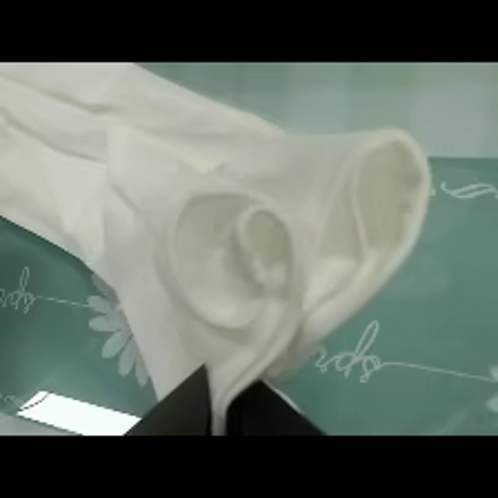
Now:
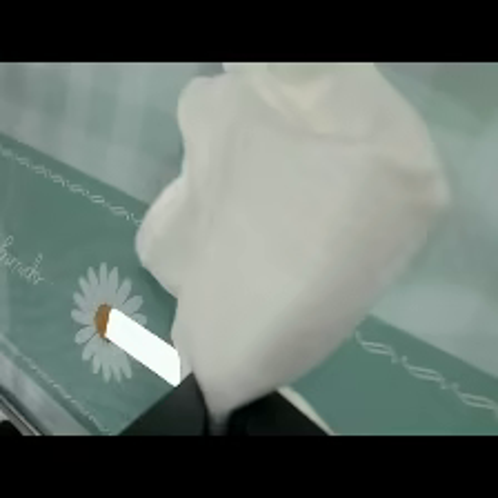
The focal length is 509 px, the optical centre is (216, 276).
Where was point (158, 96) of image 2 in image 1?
out of view
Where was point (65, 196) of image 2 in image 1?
out of view
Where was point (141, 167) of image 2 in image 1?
out of view
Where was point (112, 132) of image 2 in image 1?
out of view
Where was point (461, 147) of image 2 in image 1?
out of view
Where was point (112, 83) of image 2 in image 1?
out of view
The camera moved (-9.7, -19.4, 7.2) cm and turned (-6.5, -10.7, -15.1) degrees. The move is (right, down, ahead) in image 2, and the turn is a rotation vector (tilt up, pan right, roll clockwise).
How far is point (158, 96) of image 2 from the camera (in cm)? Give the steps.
Same point in image 1: out of view, so can't triangulate
Depth by eye ≈ 43.9 cm
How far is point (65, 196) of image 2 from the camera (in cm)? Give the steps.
Same point in image 1: out of view, so can't triangulate
Depth by eye ≈ 54.4 cm
